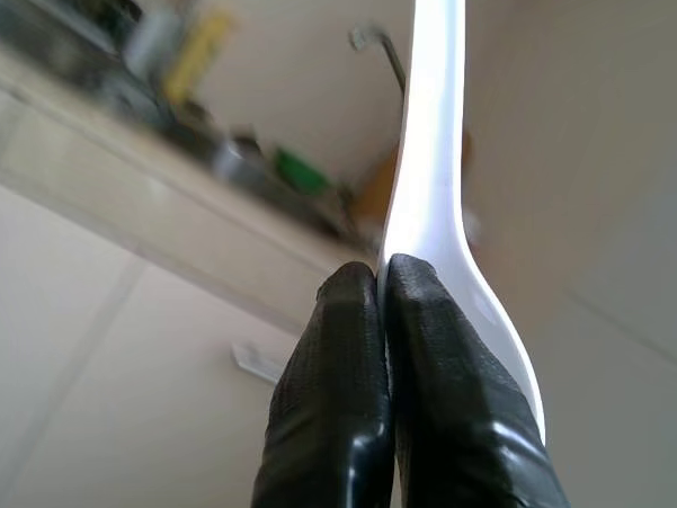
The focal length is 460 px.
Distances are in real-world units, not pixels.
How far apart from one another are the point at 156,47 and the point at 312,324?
36.91 inches

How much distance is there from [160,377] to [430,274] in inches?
19.18

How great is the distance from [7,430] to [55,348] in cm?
11.8

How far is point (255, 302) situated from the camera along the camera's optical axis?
490mm

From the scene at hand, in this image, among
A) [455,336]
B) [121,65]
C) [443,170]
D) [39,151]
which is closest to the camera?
[455,336]

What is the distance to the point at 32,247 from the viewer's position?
43.3 centimetres

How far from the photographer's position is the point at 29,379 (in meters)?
0.481

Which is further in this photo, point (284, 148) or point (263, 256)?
point (284, 148)

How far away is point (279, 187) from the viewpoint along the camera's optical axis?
896mm

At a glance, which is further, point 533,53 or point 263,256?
point 533,53

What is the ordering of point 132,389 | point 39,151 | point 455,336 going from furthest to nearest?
point 132,389, point 39,151, point 455,336

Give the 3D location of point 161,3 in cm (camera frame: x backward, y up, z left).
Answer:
(-87.8, 49.1, 34.7)

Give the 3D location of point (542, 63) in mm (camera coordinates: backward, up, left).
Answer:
(-849, 360, -385)

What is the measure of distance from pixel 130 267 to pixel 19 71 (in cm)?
19.4

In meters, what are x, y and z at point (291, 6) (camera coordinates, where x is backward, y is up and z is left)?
(-0.909, 0.503, 0.096)

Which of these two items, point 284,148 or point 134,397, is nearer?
point 134,397

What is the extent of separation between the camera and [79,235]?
1.433ft

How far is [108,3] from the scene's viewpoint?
0.819m

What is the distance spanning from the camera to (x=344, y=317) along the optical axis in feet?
0.224

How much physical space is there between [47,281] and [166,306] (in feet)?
0.374

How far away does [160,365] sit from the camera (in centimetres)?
49.9

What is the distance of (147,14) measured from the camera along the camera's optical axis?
2.790 feet
